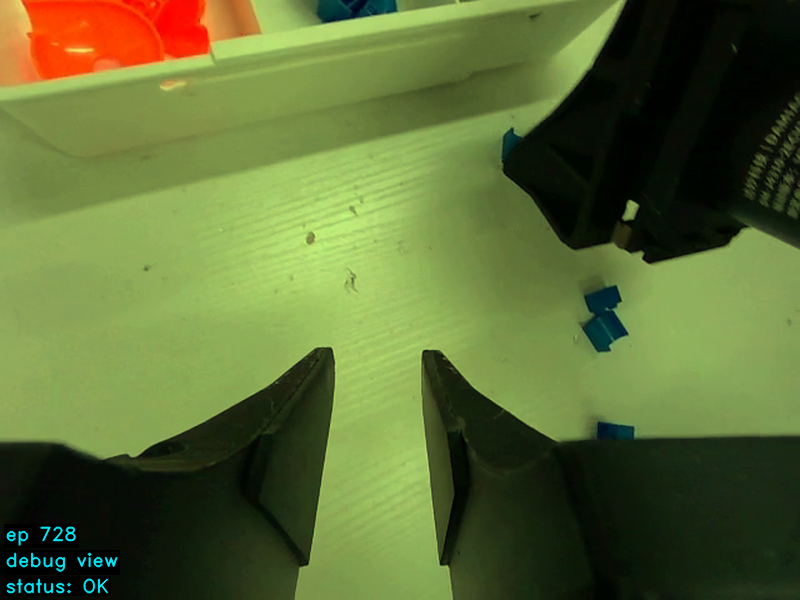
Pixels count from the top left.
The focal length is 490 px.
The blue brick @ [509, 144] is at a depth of twenty-five centimetres.
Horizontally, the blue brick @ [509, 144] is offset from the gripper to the right.
